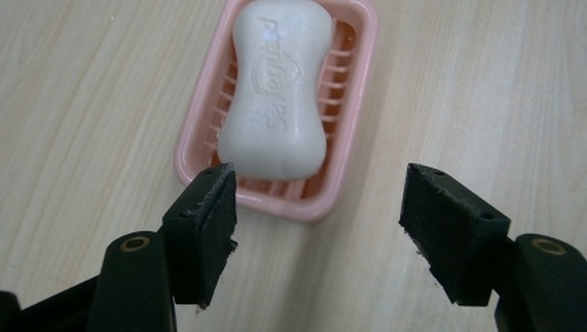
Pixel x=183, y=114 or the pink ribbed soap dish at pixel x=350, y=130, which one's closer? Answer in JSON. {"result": "pink ribbed soap dish at pixel x=350, y=130"}
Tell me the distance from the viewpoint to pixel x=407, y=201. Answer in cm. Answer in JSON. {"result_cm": 9.5}
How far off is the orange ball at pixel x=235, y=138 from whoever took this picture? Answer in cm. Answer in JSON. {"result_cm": null}
